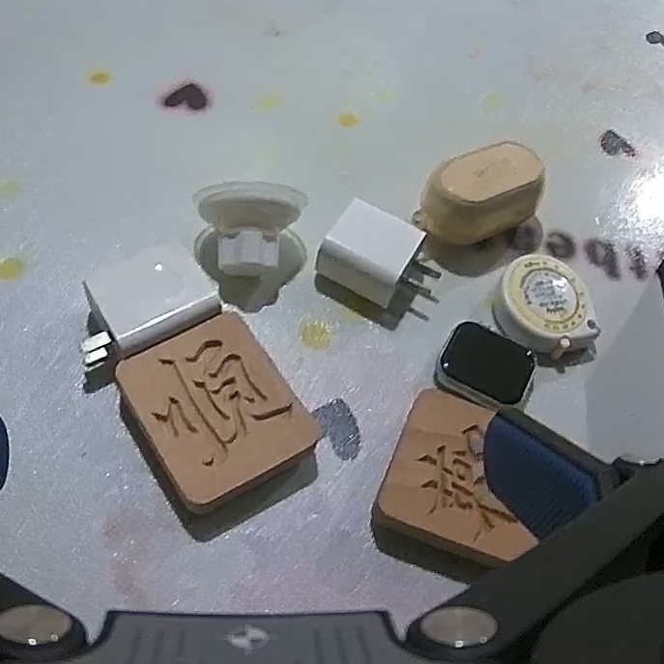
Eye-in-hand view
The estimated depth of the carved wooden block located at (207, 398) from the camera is 0.303 meters.
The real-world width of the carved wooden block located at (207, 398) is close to 0.063 meters.
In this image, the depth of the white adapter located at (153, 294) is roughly 0.324 meters.
